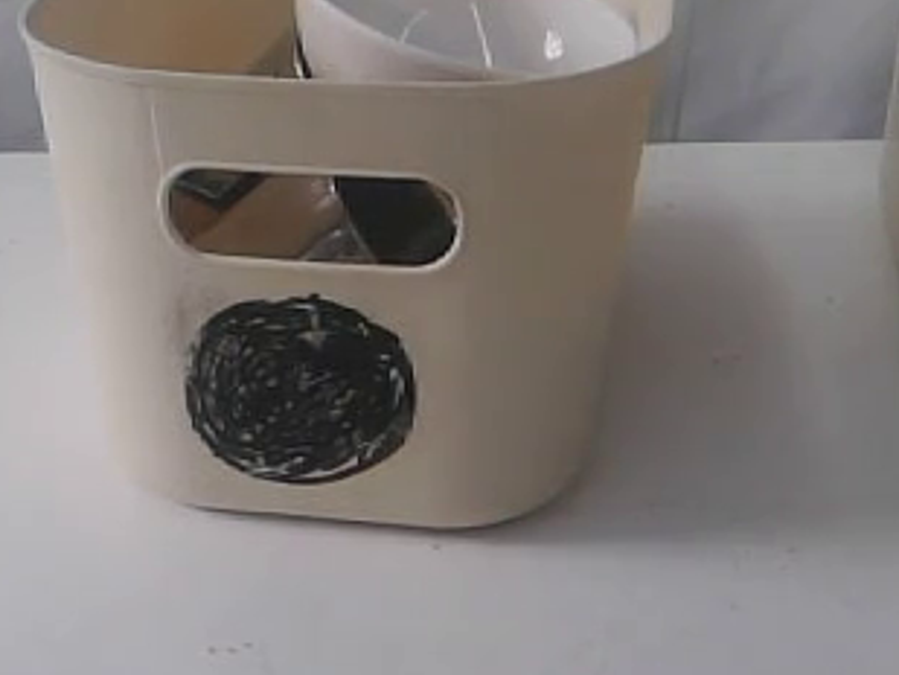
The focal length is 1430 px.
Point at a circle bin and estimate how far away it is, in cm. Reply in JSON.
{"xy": [426, 391], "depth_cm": 40.0}
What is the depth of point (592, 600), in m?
0.41
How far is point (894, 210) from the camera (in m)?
0.57
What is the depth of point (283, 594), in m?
0.41
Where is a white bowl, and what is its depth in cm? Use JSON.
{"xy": [394, 7], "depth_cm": 47.9}
